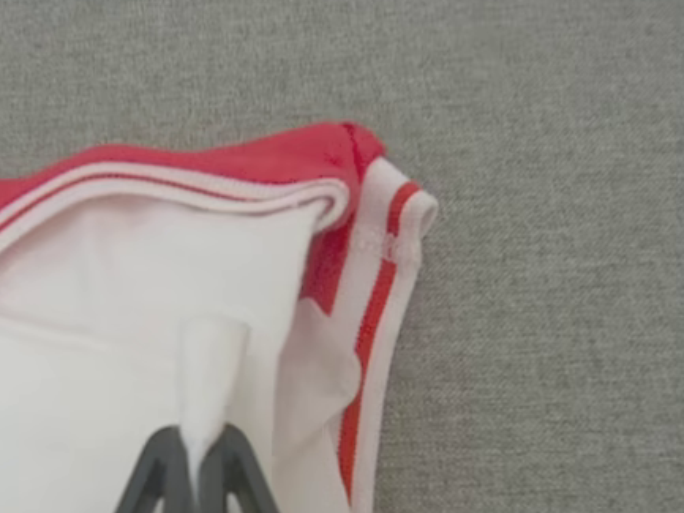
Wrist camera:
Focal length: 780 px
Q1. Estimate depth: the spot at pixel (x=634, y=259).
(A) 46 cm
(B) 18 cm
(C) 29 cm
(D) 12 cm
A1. B

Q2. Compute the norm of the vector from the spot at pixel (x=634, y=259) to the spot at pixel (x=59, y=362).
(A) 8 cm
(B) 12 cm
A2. B

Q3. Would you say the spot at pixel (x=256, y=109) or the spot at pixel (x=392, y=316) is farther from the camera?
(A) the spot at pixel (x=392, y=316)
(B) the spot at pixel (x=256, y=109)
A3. B

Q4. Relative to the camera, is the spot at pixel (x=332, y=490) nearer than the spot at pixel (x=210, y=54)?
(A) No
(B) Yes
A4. B

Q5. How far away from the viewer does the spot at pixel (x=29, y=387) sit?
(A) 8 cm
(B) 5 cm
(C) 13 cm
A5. C

